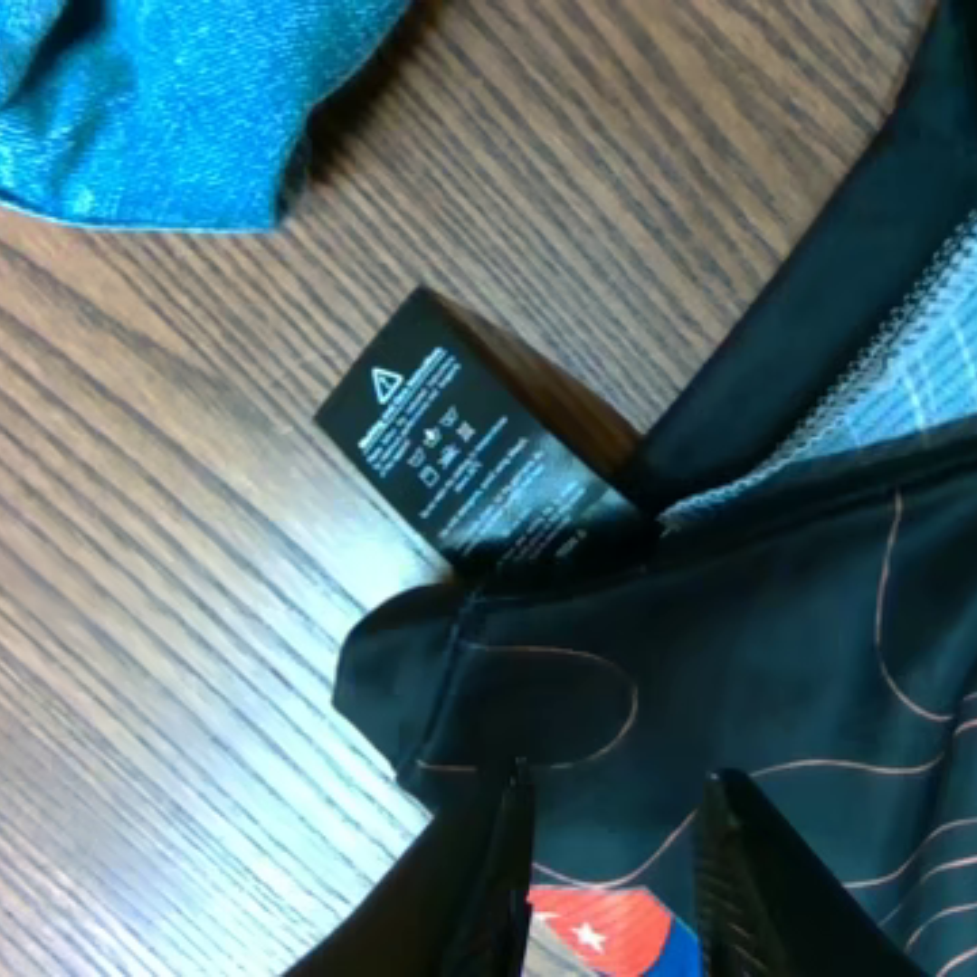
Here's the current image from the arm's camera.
<question>The black tag stays where it is. Does the light-blue garment at (118, 107) need to be moved left or right to reach it?</question>
<answer>right</answer>
<question>Which way does the black tag have to go in the picture to reach the light-blue garment at (118, 107)? Up or down?</question>
<answer>up</answer>
